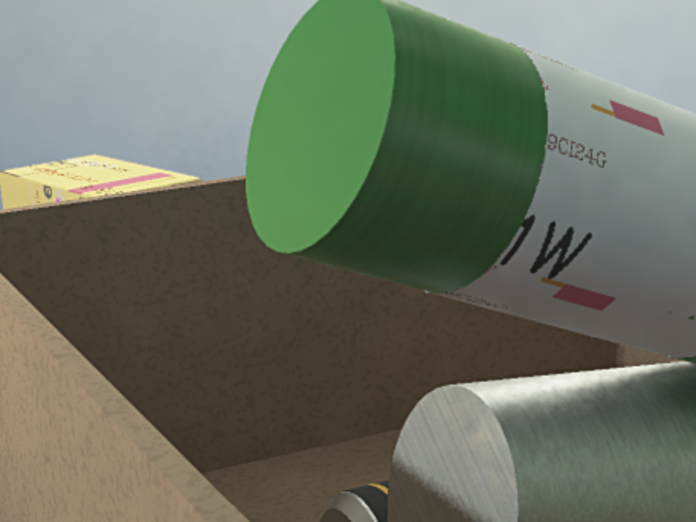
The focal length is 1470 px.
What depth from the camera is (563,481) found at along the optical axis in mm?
341

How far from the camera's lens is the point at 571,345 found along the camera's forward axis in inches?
25.74

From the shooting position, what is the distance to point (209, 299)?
57.5 cm

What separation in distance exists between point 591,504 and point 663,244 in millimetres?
63

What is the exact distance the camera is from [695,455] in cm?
35.7

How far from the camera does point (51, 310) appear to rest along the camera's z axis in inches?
21.58

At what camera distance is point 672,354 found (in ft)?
1.21

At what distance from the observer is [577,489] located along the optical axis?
342mm

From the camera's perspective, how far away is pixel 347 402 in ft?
2.00

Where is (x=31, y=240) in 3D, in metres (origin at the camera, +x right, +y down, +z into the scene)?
(-0.117, -0.008, 0.539)

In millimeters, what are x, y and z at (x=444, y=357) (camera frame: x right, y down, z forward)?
(41, 41, 627)

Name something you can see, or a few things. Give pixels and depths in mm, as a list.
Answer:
- cup [631,504]: 346 mm
- bottle [583,205]: 318 mm
